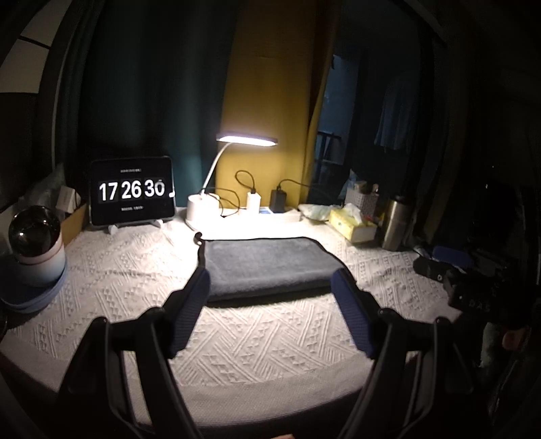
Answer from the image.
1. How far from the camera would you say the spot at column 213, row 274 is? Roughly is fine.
approximately 34 centimeters
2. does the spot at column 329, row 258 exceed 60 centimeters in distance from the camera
no
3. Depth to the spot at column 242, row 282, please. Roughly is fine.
approximately 34 centimeters
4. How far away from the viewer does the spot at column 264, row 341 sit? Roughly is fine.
approximately 25 centimeters
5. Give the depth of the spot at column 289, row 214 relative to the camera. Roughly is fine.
approximately 66 centimeters
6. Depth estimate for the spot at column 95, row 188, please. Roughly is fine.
approximately 39 centimeters
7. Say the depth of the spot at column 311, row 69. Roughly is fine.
approximately 49 centimeters
